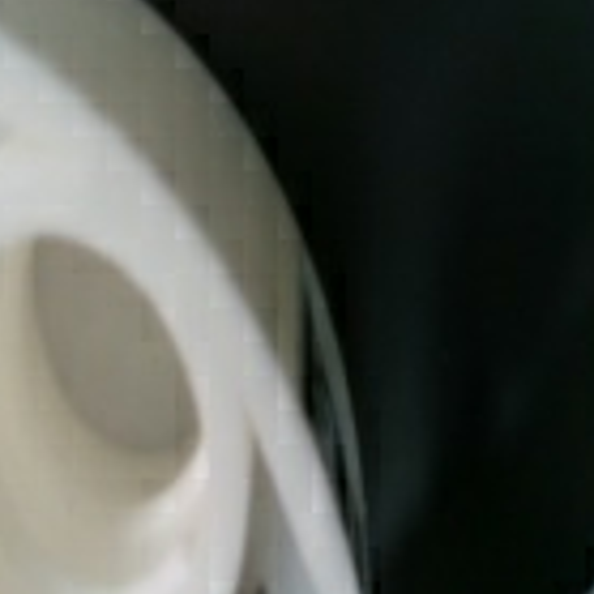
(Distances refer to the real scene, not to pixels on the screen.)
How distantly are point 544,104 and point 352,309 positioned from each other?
0.093ft

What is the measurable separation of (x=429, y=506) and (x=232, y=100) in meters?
0.042

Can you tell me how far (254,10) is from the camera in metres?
0.082

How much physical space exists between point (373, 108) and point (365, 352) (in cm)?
1.9

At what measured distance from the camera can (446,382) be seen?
91mm

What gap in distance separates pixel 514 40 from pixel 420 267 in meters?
0.020

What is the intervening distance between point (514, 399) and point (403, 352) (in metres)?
0.016

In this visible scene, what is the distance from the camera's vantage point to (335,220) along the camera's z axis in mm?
87

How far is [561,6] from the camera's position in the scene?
81 millimetres

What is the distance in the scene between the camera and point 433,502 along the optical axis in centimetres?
9.5

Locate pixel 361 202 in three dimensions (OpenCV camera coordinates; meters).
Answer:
(0.008, -0.007, 0.087)

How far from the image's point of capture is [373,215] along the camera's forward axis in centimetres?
8.7

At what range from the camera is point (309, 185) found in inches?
3.40

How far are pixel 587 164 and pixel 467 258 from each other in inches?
0.64

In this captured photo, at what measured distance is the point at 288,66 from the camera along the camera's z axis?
0.084m

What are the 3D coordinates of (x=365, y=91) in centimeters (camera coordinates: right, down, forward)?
(0.9, -1.4, 8.4)

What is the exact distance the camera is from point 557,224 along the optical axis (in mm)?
87

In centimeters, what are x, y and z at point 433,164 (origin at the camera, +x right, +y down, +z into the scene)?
(1.7, -1.0, 8.5)
